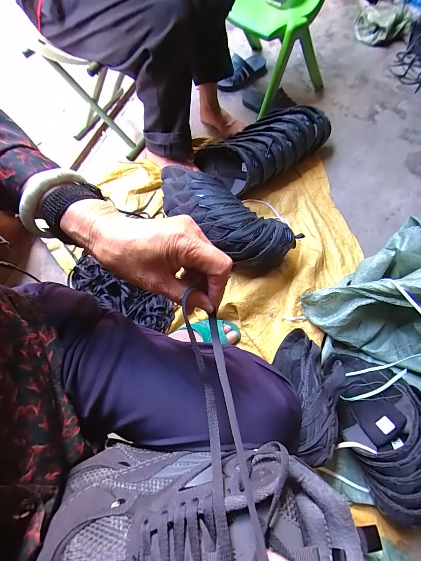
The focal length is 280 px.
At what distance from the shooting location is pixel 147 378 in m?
0.296

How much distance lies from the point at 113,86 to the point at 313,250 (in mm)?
1039

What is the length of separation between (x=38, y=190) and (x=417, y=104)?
1.428 meters

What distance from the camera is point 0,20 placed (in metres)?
0.739

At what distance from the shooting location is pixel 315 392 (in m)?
0.544

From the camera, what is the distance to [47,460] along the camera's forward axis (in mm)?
231

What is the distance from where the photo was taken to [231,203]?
723 mm

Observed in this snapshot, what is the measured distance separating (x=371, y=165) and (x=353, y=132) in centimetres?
17.7

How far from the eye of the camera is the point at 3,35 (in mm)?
769

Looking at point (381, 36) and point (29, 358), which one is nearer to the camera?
point (29, 358)

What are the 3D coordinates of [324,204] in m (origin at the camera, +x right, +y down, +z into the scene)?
(0.371, -0.247, 0.904)

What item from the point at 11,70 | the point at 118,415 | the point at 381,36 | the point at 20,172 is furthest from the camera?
the point at 381,36

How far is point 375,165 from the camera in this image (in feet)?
3.219

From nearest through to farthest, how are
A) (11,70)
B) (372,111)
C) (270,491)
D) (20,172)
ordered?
(270,491), (20,172), (11,70), (372,111)

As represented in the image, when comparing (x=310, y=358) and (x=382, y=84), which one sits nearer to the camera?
(x=310, y=358)

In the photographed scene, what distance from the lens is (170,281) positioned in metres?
0.250

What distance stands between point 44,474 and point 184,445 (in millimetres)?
120

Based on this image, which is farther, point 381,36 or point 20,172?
point 381,36

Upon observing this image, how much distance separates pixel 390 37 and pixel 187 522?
5.850 ft

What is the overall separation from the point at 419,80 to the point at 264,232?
1116 mm

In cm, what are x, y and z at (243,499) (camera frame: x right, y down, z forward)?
(2.4, 15.5, 19.6)

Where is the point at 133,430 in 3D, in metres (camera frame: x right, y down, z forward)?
(-0.082, 0.161, 0.298)

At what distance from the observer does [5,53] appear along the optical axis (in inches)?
31.73
